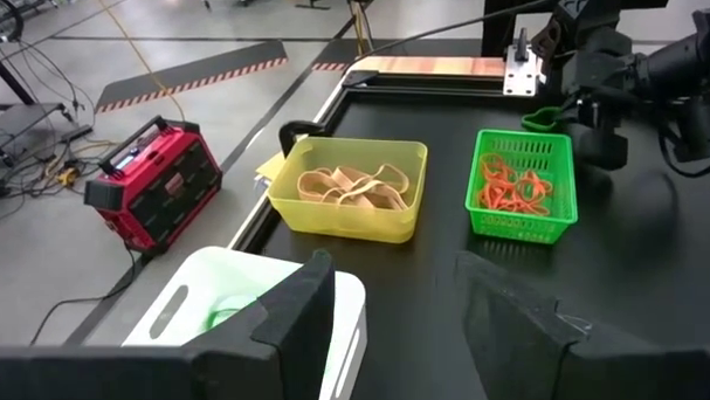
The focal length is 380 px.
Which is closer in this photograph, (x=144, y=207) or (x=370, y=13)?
(x=144, y=207)

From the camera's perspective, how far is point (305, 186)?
53.0 cm

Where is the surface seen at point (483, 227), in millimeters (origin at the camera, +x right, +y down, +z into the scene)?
(151, 32, 441)

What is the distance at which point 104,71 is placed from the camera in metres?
3.38

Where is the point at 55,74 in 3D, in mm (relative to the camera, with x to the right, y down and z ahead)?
(-2697, -1133, 3425)

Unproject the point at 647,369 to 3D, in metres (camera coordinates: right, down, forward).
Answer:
(0.034, 0.019, 0.043)

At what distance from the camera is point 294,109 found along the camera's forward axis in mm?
2428

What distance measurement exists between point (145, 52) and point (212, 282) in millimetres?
3941

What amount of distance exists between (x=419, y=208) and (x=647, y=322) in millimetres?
268

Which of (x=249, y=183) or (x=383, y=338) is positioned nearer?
(x=383, y=338)

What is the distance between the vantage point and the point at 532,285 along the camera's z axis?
1.312 ft

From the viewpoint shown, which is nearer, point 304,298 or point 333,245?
point 304,298

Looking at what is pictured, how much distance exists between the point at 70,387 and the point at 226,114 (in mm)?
2687

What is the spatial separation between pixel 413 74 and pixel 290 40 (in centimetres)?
284.5

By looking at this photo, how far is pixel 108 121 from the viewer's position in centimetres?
270.8

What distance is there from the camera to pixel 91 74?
132.95 inches

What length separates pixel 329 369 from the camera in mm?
298

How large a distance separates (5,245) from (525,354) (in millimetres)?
2578

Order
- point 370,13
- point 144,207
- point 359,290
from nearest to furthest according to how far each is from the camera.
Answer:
1. point 359,290
2. point 144,207
3. point 370,13

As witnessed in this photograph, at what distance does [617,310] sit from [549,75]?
0.39 meters

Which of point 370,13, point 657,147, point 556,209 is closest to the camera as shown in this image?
point 556,209

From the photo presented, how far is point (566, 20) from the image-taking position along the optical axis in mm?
514

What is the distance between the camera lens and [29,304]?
161.4 centimetres
